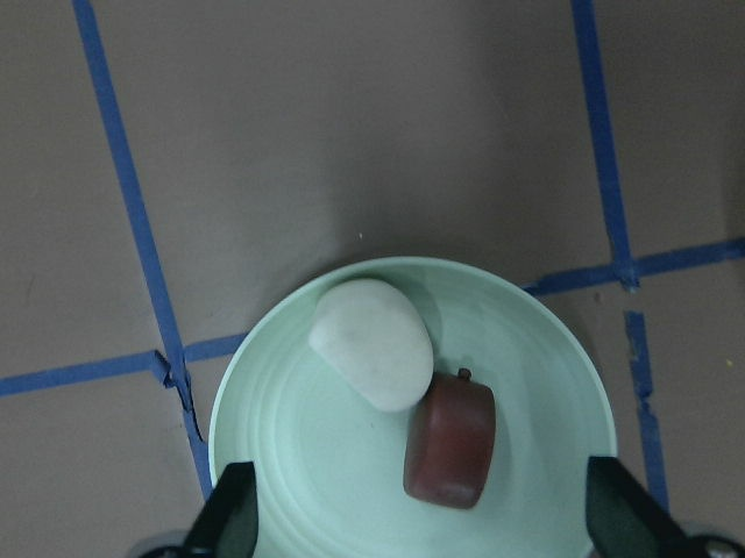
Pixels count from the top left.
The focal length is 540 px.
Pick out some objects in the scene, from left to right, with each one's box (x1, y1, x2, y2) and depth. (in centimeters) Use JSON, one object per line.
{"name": "light green plate", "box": [210, 257, 616, 558], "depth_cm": 29.0}
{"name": "white toy", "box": [308, 279, 433, 412], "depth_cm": 24.2}
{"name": "dark red toy", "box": [404, 369, 496, 508], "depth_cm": 24.3}

